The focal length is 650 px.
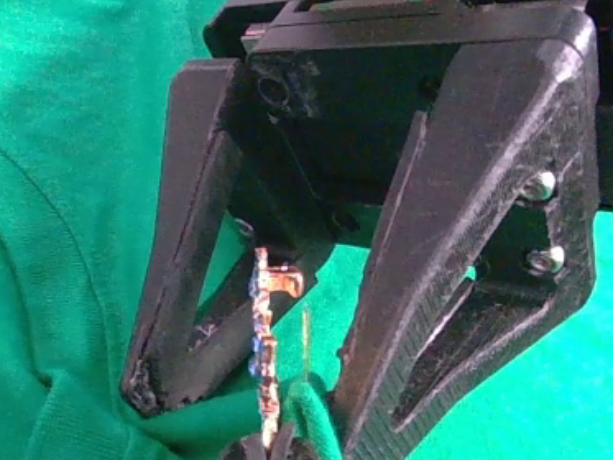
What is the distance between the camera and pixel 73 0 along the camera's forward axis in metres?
0.25

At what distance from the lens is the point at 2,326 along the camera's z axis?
5.79 inches

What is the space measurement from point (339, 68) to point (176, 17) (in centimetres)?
15.0

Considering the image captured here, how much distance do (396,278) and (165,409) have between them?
59 millimetres

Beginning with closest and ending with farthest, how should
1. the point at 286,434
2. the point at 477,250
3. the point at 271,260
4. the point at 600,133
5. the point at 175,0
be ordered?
1. the point at 286,434
2. the point at 477,250
3. the point at 600,133
4. the point at 271,260
5. the point at 175,0

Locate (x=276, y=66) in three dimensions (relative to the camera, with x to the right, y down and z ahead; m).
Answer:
(-0.006, -0.035, 0.138)

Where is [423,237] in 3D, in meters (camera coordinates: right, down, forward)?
(0.018, 0.001, 0.104)

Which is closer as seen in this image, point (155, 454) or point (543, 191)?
point (543, 191)

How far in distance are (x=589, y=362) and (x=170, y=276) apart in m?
0.20

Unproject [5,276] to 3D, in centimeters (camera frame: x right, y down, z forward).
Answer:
(-7.6, 1.2, 15.7)

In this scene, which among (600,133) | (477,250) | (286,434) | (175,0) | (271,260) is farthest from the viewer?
(175,0)

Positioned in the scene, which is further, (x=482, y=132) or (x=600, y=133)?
(x=600, y=133)

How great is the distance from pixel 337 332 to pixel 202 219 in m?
0.09

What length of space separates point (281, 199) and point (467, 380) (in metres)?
0.06

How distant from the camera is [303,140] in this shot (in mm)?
154

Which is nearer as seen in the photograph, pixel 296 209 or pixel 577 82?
pixel 577 82

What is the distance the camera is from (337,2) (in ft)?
0.45

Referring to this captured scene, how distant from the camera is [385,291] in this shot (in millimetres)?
104

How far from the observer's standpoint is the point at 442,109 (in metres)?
0.11

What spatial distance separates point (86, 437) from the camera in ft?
0.46

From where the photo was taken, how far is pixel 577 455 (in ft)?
0.73

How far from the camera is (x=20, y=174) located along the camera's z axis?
180mm

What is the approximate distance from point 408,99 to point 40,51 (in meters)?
0.15
